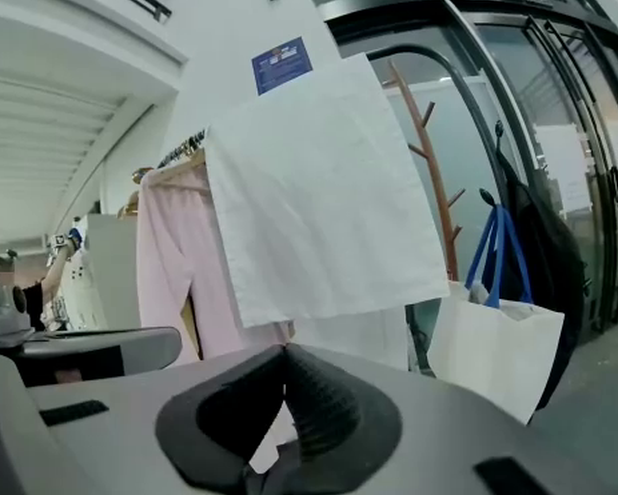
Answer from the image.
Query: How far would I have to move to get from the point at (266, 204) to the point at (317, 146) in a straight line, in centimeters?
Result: ~19.0 centimeters
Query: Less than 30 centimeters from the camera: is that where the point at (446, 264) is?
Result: no
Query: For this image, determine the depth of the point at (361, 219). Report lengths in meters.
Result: That's 0.443 meters.
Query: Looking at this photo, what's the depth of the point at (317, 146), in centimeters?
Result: It's 44.7 centimeters away.
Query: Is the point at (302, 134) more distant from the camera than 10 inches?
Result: yes
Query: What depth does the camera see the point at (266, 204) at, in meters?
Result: Around 0.497 meters.
